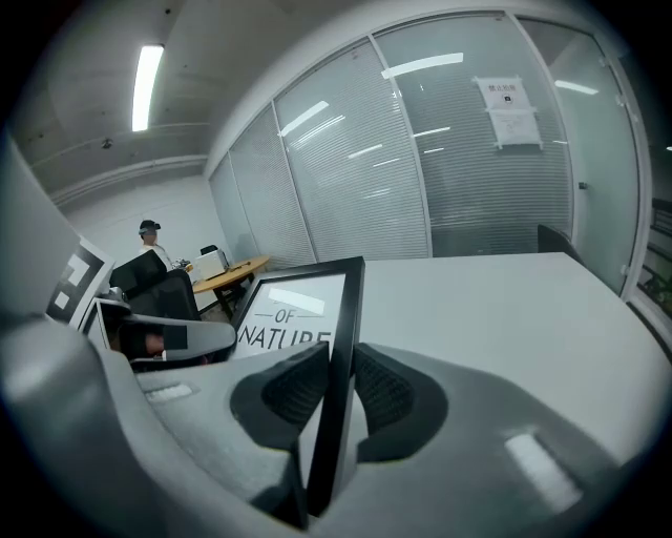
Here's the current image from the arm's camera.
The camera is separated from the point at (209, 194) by 2542 millimetres.
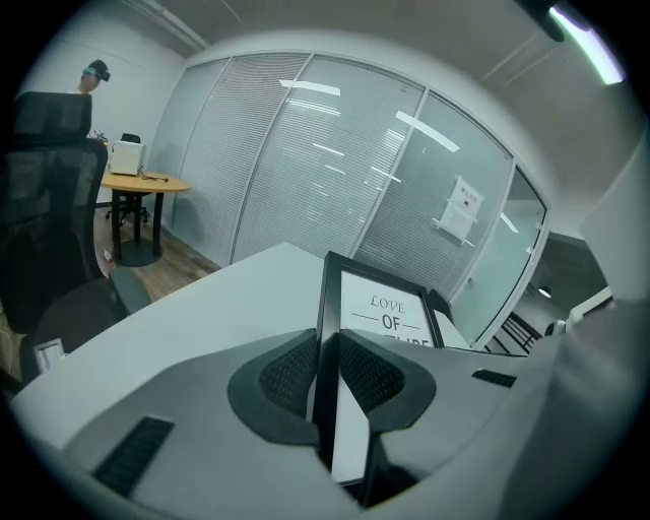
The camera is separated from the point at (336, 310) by 117 millimetres.
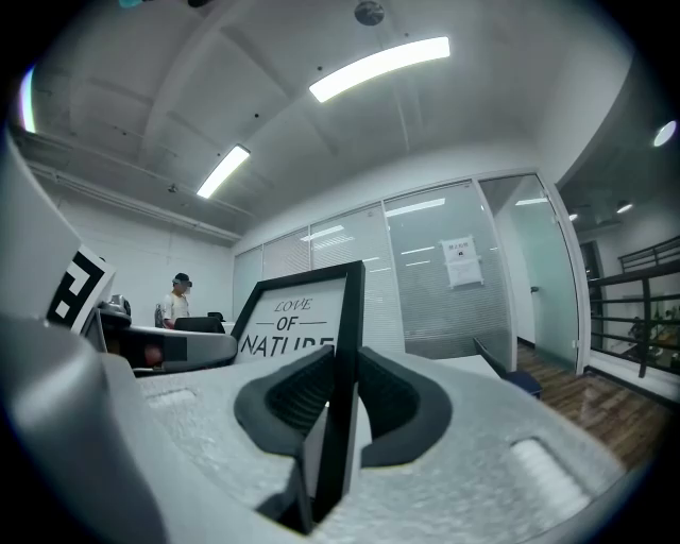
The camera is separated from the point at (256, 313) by 152 millimetres.
